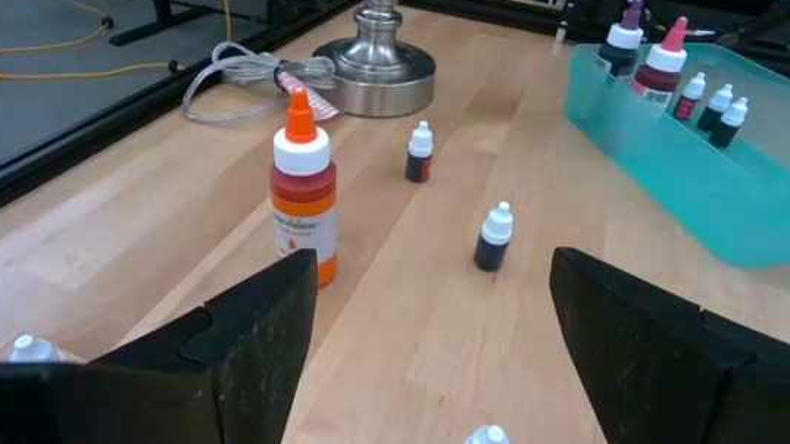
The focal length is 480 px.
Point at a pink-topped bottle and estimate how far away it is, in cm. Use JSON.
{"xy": [658, 75], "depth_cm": 38.9}
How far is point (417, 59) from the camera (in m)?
0.48
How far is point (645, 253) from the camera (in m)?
0.33
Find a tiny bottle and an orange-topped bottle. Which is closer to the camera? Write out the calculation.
Tiny bottle: at (422, 137), depth ≈ 35.8 cm
Orange-topped bottle: at (300, 169), depth ≈ 23.3 cm
Comparison: 23.3 < 35.8
Closer: orange-topped bottle
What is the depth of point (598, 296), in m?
0.09
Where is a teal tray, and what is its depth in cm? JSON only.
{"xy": [762, 196], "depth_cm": 29.2}
